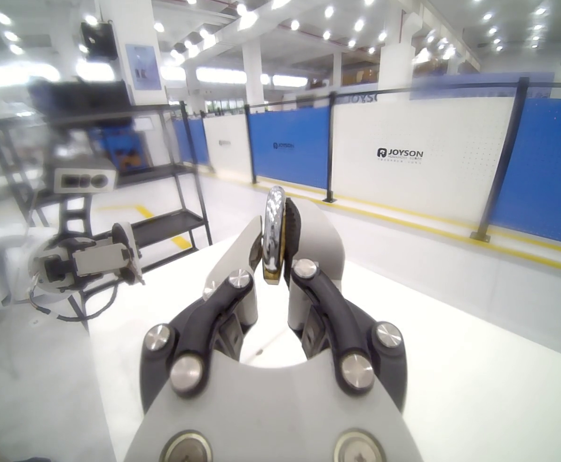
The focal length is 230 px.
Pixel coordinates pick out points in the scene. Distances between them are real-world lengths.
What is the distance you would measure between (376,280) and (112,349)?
585 mm

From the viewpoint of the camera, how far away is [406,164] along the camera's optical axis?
2001mm

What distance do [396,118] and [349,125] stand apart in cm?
47.8

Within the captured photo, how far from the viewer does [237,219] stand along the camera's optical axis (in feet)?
8.237

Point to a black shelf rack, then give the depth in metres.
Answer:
(170, 223), 1.455 metres

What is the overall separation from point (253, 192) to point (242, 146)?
88.6 cm

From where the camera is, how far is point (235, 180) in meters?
3.848

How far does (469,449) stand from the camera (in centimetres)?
26.4

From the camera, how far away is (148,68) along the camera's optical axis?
280.9 cm

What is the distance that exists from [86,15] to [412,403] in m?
5.794

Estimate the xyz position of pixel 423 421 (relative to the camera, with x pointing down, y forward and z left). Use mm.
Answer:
(263, 301, -197)

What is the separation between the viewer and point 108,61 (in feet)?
8.692

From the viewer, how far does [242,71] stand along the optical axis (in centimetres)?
534.4

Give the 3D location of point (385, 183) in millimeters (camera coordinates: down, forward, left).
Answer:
(-473, 2227, -1052)

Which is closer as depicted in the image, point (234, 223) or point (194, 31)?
point (234, 223)

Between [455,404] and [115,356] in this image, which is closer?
[455,404]

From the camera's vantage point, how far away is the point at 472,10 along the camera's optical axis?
3.764m

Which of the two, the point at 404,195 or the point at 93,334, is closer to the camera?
the point at 93,334
